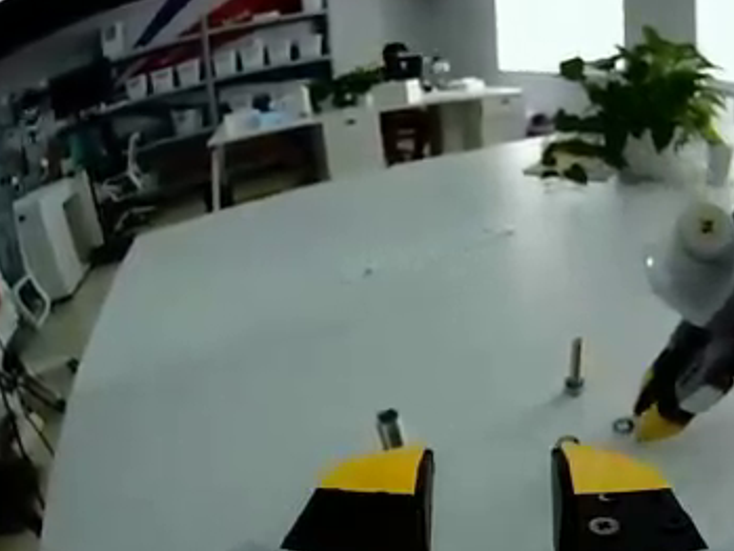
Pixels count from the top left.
I'd like the distance from the camera to the point at (318, 66). Round it. Tell me briefly.
=> The depth of the point at (318, 66) is 5.2m.
how far between the point at (146, 108) and the tabletop at (331, 308)
Round it. Answer in a sentence.
=> As the crow flies, the point at (146, 108) to the tabletop at (331, 308) is 5.6m.
What's the 3D distance the point at (316, 455) to the point at (177, 85)? Round it. Tell me briefly.
=> Straight-line distance, the point at (316, 455) to the point at (177, 85): 5.7m.
If I'm looking through this camera, how far away is the tabletop at (331, 308)? Round it. Answer in a sentence.
=> Along the camera's viewing axis, the tabletop at (331, 308) is 0.6m out.
From where this photo was taken, how far away is the point at (592, 32)? Round it. Answer in a sentence.
=> Relative to the camera, the point at (592, 32) sits at a depth of 2.9m.
Tell me if the point at (444, 259) is nearer to the camera than 1.1m. Write 1 for yes and 0 for no.
=> 1
which one is more distant the point at (316, 455) or the point at (177, 85)
Answer in a sentence.
=> Of the pair the point at (316, 455) and the point at (177, 85), the one farther out is the point at (177, 85).
